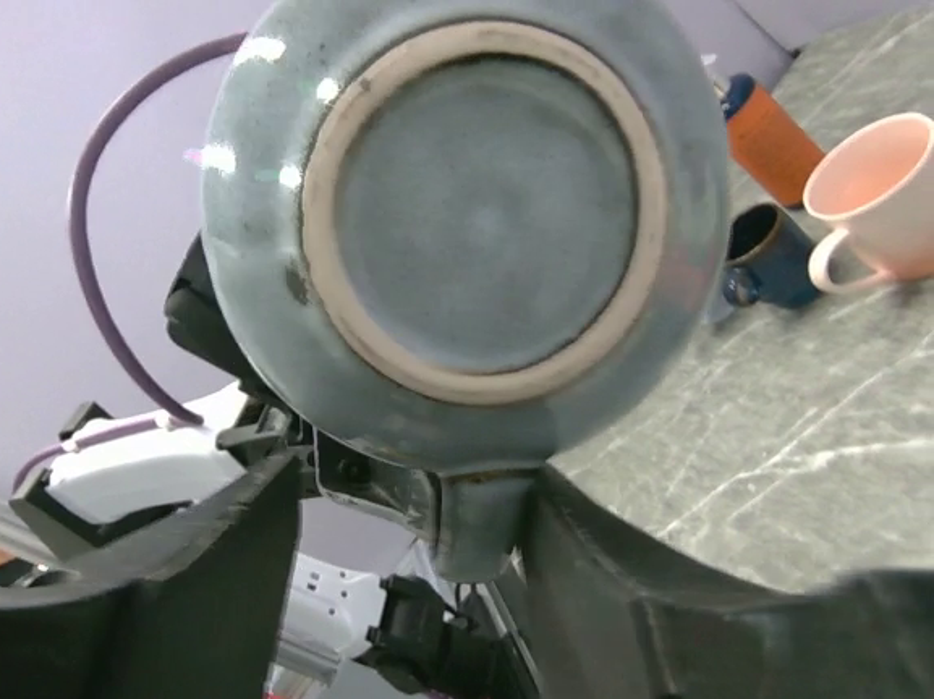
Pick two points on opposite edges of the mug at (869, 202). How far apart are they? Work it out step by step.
True span ≈ 11.9 cm
Edges: (869, 125), (869, 287)
Span in the image = 287 − 125 = 162 px
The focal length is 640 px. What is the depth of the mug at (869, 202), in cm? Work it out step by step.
Depth = focal length × true span ÷ span in the image = 640 × 11.9 ÷ 162 = 47.0 cm
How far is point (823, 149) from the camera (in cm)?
63.4
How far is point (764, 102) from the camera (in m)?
0.557
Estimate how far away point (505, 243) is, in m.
0.107
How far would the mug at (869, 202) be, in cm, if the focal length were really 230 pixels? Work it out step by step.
Depth = focal length × true span ÷ span in the image = 230 × 11.9 ÷ 162 = 16.9 cm
